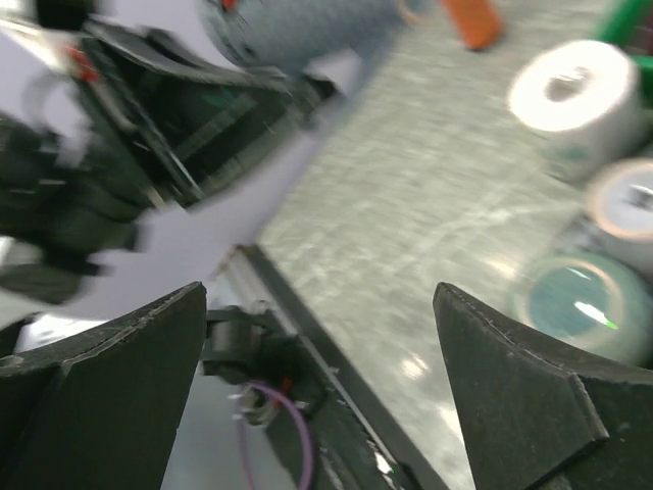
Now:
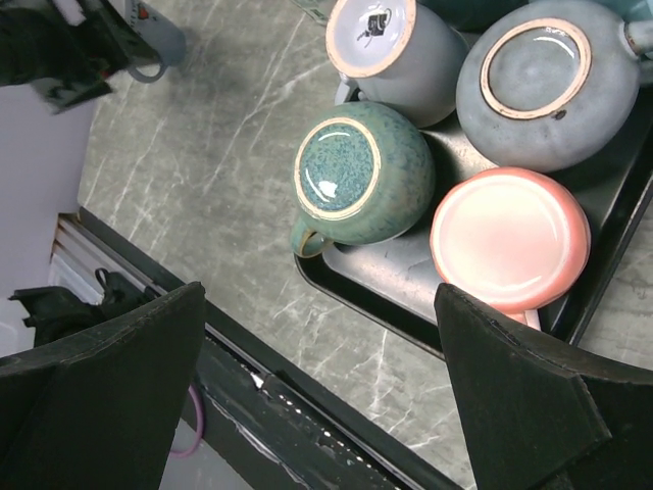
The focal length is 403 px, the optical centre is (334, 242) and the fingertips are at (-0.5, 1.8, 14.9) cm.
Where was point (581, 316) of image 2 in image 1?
out of view
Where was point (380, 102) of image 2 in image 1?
[623, 263]
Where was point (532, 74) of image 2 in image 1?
out of view
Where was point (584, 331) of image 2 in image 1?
out of view
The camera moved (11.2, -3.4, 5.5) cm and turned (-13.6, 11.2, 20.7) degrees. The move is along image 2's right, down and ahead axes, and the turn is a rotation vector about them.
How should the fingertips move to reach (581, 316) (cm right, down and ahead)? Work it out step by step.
Match in image 1: out of view, so can't triangulate
Estimated depth ≈ 25.6 cm
Right of the camera ≈ 15.9 cm
Down from the camera ≈ 4.8 cm
Offset = (right, down, depth) − fingertips = (15.9, 4.8, 25.6) − (-0.5, 1.8, 14.9) = (16.4, 3.0, 10.7) cm
Between the fingers? no
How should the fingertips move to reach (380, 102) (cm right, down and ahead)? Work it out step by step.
Match in image 1: (623, 263)
Lens distortion: small
With the camera's turn undone = (623, 263) rotated by (13.6, -11.2, -20.7) degrees = (501, 87)
Shift in x = 501 − 380 = 121 px
Pixels from centre = 501 − 334 = 167 px
Depth = (focal length × move right − pixels from centre × move ahead) / shift = (403 × 11.2 − 167 × 5.5) / 121 = (4513.6 − 918.5) / 121 = 3595.1 / 121 = 29.7 cm
Right of the camera = (x − centre x) × depth / focal length = (380 − 334) × 29.7 / 403 = 3.4 cm
Down from the camera = (y − centre y) × depth / focal length = (102 − 242) × 29.7 / 403 = -10.3 cm
Offset = (right, down, depth) − fingertips = (3.4, -10.3, 29.7) − (-0.5, 1.8, 14.9) = (3.9, -12.1, 14.8) cm
Between the fingers? no
